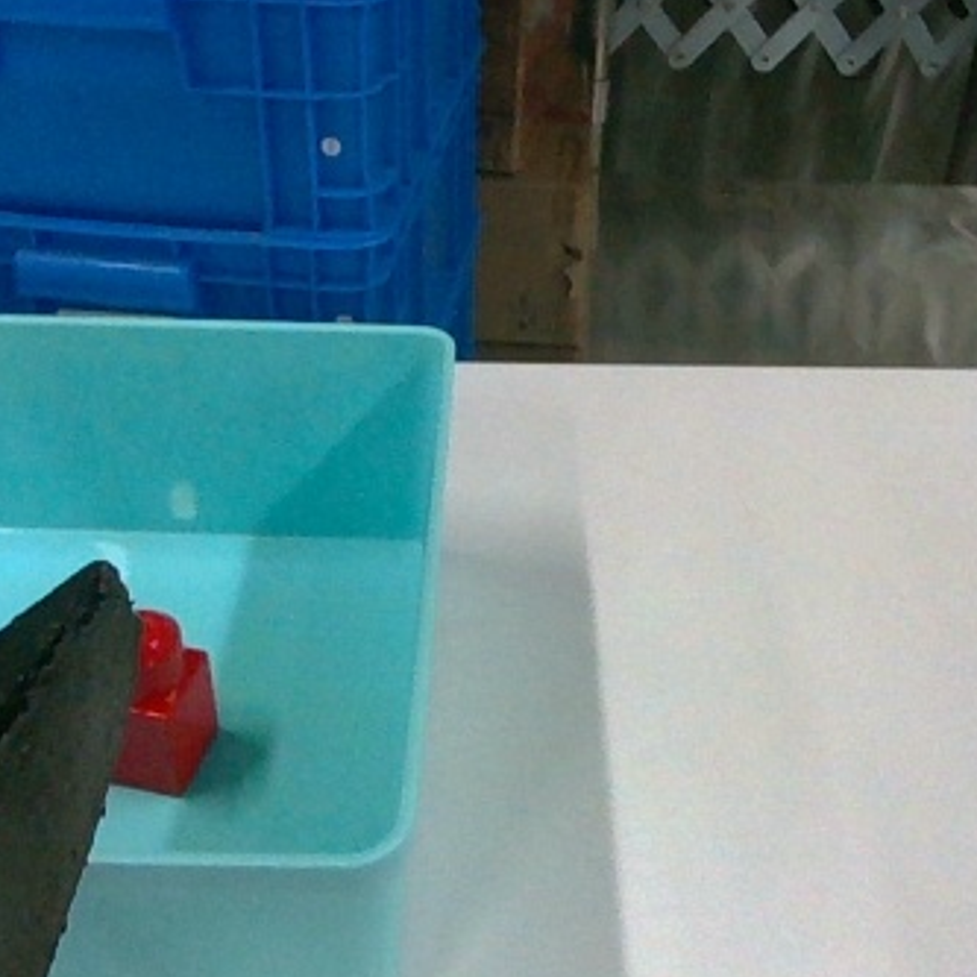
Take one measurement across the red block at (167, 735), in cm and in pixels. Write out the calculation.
Real size ~ 4.8 cm
Opposite edges: (158, 789), (182, 647)
Apparent size = sqrt((182 - 158)**2 + (789 - 647)**2) = 144 px
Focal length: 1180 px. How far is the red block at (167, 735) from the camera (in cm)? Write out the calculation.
Distance from the camera = focal length * real size / apparent size = 1180 * 4.8 / 144 = 39.3 cm
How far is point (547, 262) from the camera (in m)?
1.085
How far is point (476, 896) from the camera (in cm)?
36.0
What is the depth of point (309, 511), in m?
0.485
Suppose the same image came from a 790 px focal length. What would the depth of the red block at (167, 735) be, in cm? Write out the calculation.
Distance from the camera = focal length * real size / apparent size = 790 * 4.8 / 144 = 26.3 cm
